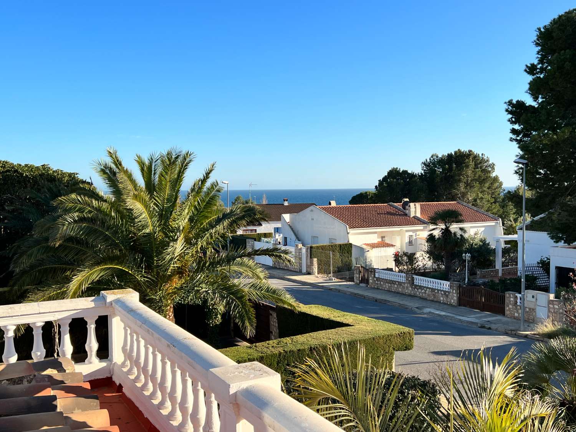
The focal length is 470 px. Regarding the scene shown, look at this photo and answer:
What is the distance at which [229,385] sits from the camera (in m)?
2.57

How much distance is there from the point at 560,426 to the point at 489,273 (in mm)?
28754

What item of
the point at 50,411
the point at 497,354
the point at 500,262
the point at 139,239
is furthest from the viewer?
the point at 500,262

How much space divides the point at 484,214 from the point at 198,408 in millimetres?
42843

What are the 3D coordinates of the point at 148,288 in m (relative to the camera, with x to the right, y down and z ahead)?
(-3.22, 1.68, 10.88)

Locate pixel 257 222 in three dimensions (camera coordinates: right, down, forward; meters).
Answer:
(-0.92, 0.19, 13.95)

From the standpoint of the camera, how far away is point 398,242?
3816 cm

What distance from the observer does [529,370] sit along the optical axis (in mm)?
7895

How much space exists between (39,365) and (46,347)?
9.16 m

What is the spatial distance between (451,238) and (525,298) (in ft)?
25.9

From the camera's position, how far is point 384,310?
23.2 m

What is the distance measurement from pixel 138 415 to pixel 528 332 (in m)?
17.9

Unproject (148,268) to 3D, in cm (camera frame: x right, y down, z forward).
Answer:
(-325, 123, 1091)

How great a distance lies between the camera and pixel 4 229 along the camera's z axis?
20.6m

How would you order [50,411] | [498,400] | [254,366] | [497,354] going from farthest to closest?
[497,354] → [498,400] → [50,411] → [254,366]

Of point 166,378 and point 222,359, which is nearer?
point 222,359

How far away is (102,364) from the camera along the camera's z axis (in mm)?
5328

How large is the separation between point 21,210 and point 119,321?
51.0 ft

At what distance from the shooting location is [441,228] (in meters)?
28.6

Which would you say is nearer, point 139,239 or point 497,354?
point 139,239

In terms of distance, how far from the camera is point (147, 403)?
4.37 metres

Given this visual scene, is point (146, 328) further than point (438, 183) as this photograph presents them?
No

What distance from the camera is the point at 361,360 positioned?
4680 millimetres
